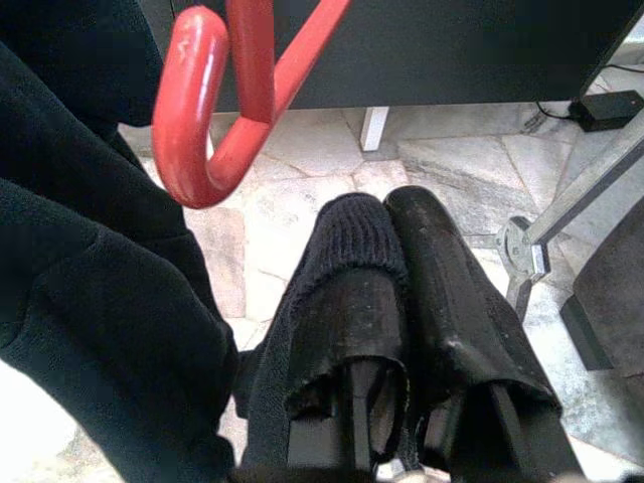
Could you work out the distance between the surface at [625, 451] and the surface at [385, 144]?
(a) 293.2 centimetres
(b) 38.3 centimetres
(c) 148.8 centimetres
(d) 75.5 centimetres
d
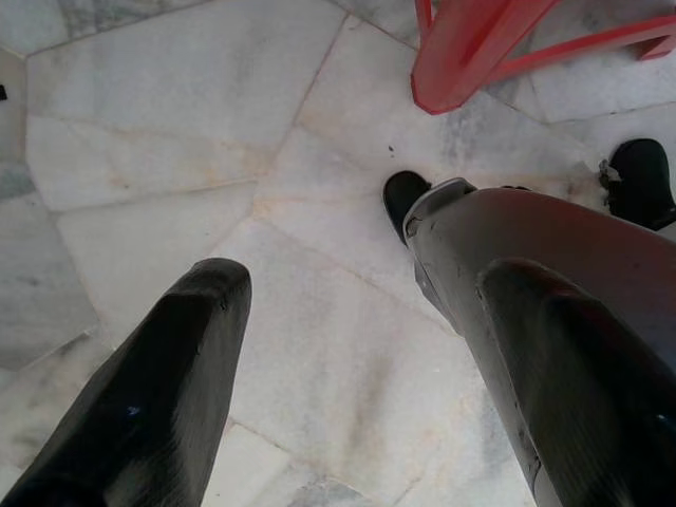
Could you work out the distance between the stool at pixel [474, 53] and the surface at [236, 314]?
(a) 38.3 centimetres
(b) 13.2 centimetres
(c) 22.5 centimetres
a
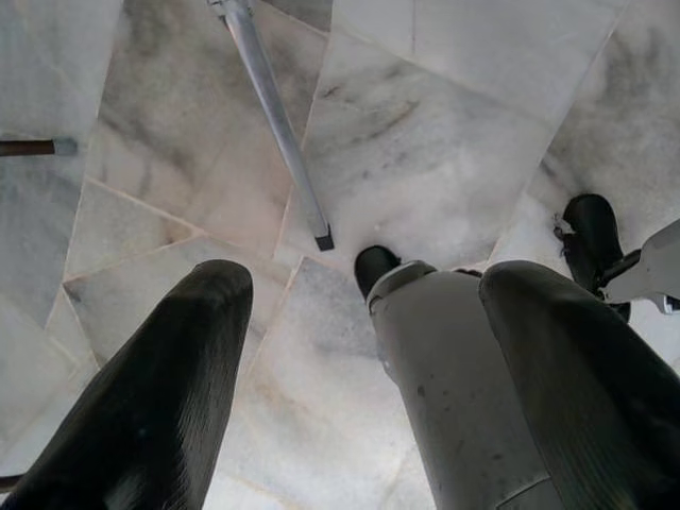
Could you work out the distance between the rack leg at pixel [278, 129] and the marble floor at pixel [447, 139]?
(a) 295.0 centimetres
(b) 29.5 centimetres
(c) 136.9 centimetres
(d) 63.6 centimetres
b
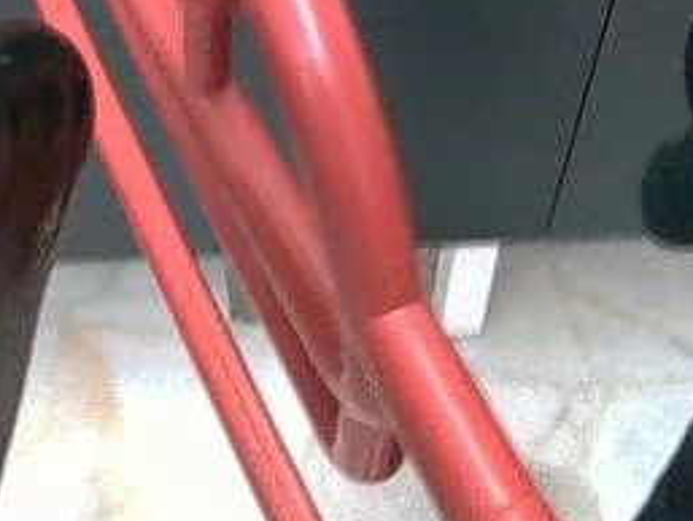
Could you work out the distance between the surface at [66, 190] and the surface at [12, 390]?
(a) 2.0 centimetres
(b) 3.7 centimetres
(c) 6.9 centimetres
a
